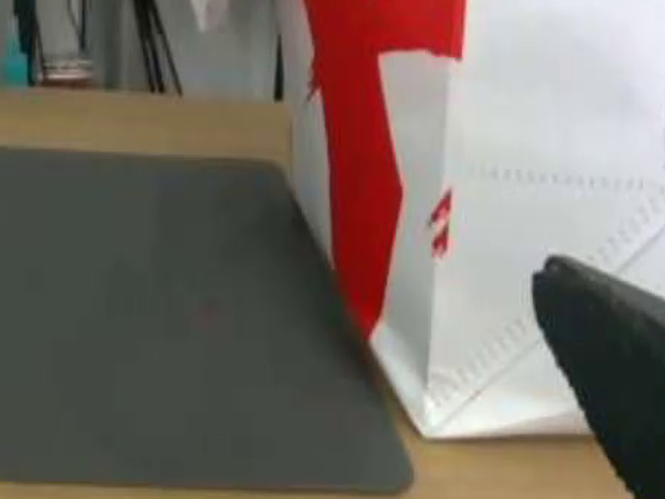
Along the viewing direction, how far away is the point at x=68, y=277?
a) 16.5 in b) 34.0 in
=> a) 16.5 in
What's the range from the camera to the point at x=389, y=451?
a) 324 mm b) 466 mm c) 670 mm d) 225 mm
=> a) 324 mm
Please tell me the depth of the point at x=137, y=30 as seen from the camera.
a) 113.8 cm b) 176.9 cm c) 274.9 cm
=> c) 274.9 cm
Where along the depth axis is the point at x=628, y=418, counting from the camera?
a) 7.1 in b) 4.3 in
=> b) 4.3 in
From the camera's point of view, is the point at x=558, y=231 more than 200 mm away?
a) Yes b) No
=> a) Yes
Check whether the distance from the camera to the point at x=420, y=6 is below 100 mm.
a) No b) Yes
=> a) No
